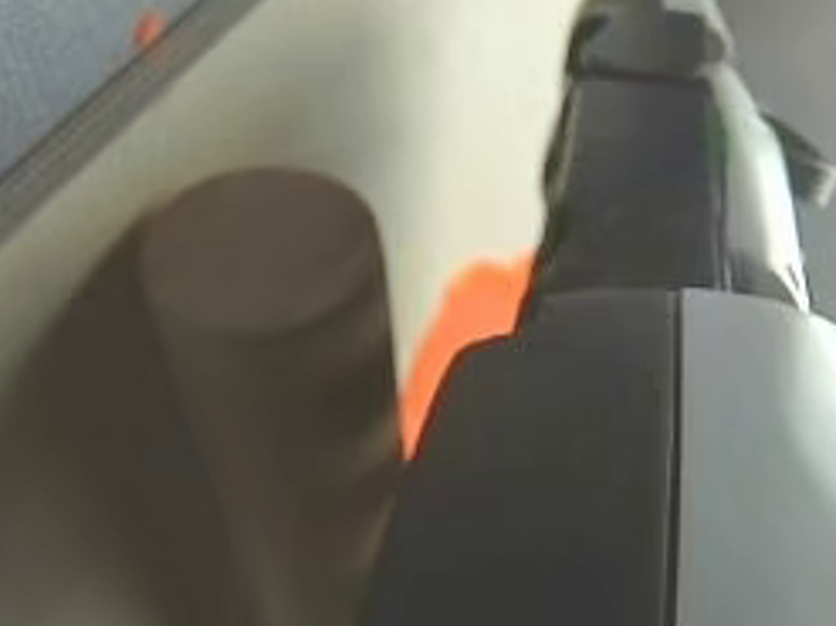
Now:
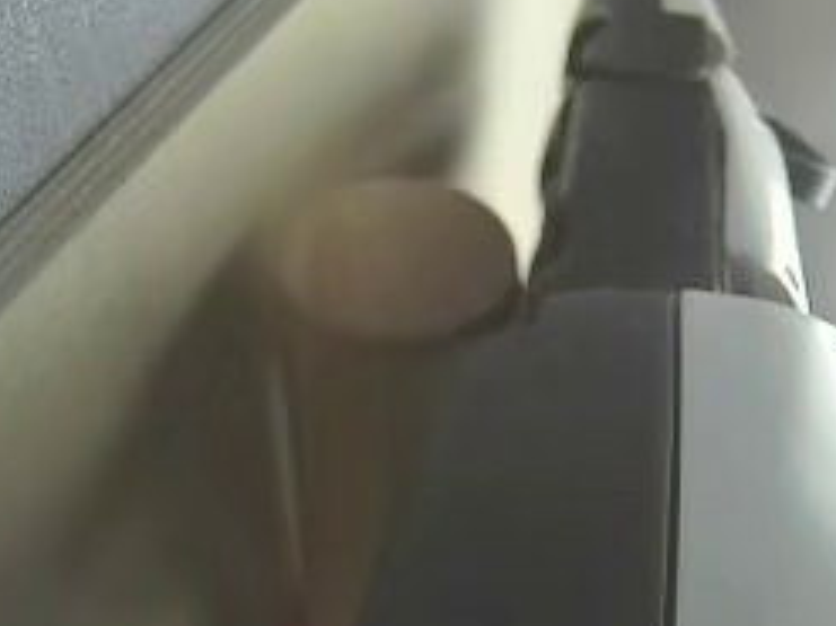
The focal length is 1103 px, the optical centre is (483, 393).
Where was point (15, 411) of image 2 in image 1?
[300, 62]
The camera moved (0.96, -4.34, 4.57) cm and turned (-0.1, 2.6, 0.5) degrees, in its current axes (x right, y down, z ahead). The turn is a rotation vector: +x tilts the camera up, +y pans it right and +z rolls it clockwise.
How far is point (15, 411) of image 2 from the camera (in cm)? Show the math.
Match in image 1: (300, 62)
Lens distortion: small
Corrected for the turn = (300, 62) rotated by (0.1, -2.6, -0.5) degrees = (245, 59)
Parallax in y = 59 - 411 = -352 px
Pixels from centre = 59 - 393 = -334 px
Depth = (focal length * move down - pixels from centre * move ahead) / parallax = (1103 * (-4.34) - (-334) * 4.57) / (-352) = (-4787.02 - (-1526.38)) / (-352) = -3260.64 / (-352) = 9.3 cm
